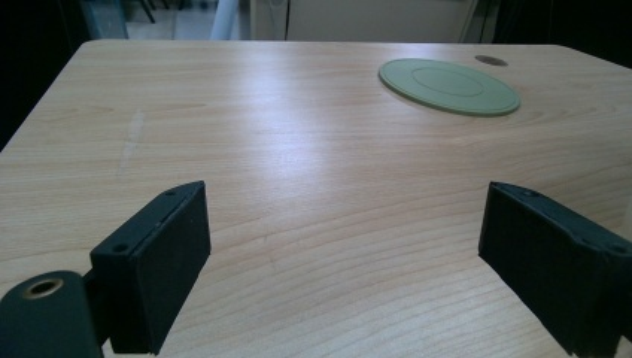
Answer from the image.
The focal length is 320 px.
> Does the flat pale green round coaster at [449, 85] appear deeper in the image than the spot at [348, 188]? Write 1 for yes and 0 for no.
1
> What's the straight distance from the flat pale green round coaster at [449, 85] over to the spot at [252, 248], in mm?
That's roughly 308mm.
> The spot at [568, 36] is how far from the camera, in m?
Around 1.192m.
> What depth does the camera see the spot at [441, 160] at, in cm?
It's about 25.1cm away.
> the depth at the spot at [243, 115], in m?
0.276m.
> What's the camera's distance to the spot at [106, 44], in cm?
38.0cm from the camera.
